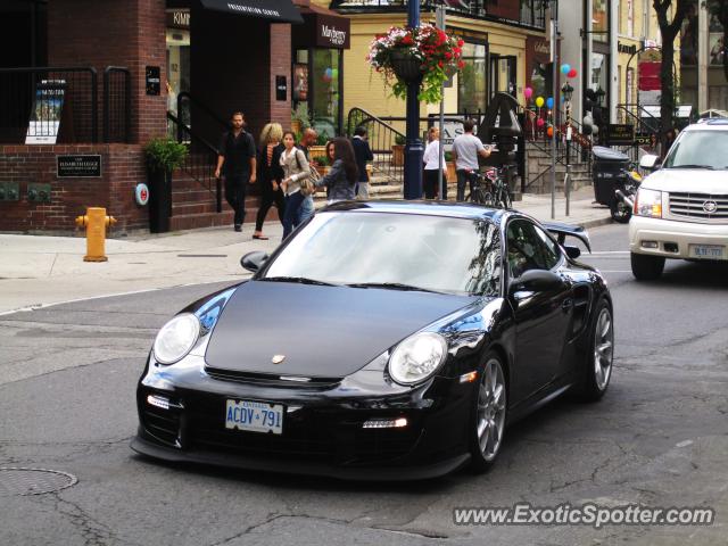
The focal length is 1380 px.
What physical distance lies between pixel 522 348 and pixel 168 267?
11.2 metres

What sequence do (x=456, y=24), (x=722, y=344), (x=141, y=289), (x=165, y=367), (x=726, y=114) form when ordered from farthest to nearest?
(x=726, y=114) > (x=456, y=24) > (x=141, y=289) > (x=722, y=344) > (x=165, y=367)

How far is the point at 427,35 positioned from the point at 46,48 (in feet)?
29.2

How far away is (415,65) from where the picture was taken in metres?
21.0

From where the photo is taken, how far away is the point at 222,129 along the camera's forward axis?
27.8 meters

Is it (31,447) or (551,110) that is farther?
(551,110)

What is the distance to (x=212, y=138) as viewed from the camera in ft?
91.5

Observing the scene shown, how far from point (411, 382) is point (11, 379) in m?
4.31

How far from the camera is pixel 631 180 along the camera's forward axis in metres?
30.2

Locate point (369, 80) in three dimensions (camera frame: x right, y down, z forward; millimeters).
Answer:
(150, -5638, 40406)

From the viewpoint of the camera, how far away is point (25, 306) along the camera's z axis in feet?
47.3

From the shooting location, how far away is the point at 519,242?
8.59 m

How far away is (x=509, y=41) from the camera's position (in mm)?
46750

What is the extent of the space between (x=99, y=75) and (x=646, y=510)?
700 inches

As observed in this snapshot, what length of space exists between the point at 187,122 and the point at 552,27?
7.63 metres

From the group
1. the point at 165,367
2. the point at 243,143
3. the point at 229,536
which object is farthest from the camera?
the point at 243,143

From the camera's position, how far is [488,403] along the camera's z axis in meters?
7.32

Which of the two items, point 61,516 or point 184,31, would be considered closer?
point 61,516

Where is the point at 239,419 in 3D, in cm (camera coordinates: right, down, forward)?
(-61, 71, 674)

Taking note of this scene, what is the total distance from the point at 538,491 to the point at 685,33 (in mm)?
73133

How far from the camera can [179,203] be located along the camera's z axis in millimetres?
23969

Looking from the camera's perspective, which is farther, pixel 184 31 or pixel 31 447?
pixel 184 31

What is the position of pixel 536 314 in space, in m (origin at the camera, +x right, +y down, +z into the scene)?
(1.02, 0.25, 8.16)
